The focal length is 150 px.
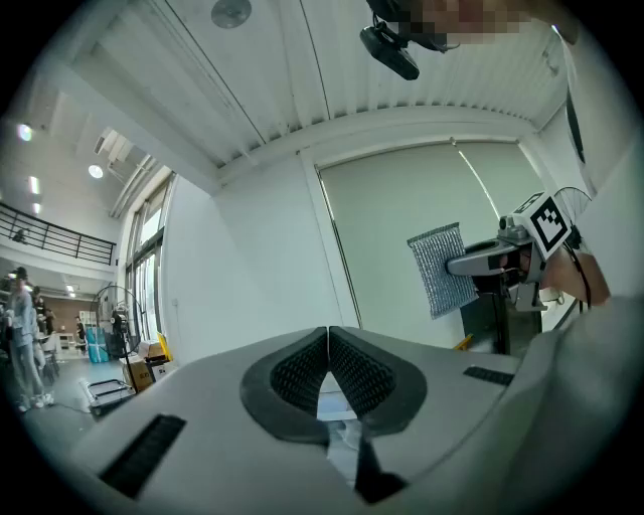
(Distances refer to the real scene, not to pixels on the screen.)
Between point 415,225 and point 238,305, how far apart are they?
1.709 meters

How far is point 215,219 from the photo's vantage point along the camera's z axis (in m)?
1.412

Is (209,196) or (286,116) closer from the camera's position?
(286,116)

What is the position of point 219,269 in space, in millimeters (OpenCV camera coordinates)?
(-1010, 130, 1296)

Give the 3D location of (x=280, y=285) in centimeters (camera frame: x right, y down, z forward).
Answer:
(-35.1, 23.5, 116.7)

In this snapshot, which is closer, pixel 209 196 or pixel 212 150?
pixel 212 150

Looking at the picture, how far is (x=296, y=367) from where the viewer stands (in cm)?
7.0

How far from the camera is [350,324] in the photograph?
1016 millimetres

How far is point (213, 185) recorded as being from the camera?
1375mm

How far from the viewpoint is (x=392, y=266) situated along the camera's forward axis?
3.974 feet

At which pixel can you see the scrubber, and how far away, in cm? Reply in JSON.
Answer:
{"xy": [441, 267], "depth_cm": 20.2}

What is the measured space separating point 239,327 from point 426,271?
4.725ft

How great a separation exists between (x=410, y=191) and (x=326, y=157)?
34.90 inches

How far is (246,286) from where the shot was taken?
1216mm

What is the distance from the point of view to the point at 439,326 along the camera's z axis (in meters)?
1.063

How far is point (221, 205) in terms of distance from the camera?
143.1cm

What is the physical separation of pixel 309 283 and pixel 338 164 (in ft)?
4.036
